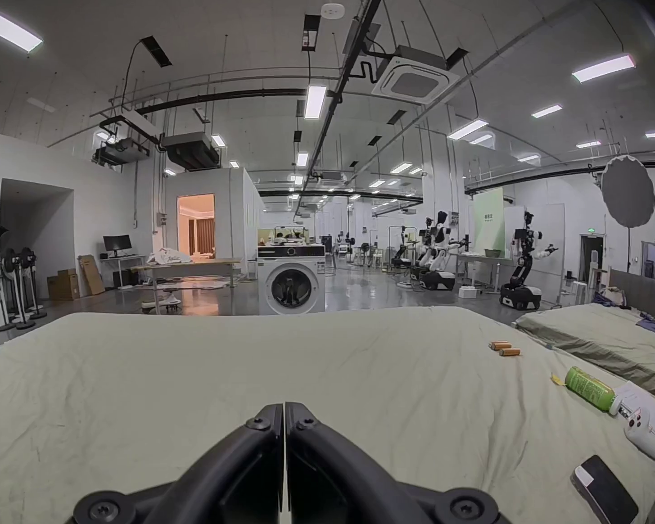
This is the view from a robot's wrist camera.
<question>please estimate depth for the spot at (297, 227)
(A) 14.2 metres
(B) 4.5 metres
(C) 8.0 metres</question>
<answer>C</answer>
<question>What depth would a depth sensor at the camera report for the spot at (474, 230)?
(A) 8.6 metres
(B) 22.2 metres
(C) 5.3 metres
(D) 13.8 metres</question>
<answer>C</answer>
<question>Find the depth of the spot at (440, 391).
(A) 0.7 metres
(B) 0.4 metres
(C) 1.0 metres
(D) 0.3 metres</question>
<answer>B</answer>
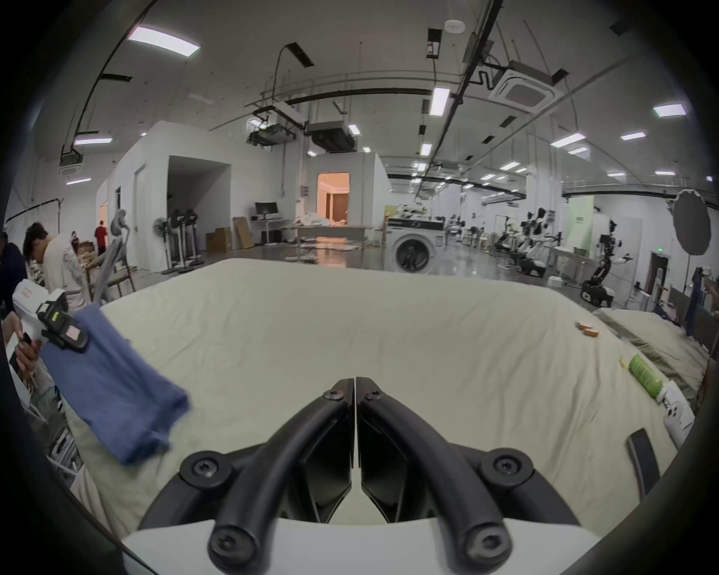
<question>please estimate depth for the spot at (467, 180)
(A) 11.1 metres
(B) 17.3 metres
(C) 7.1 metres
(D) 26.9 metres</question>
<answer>C</answer>
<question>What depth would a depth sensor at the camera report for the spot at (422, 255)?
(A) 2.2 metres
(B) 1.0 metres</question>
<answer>A</answer>
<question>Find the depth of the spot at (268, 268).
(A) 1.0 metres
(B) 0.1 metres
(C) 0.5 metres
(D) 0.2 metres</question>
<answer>A</answer>
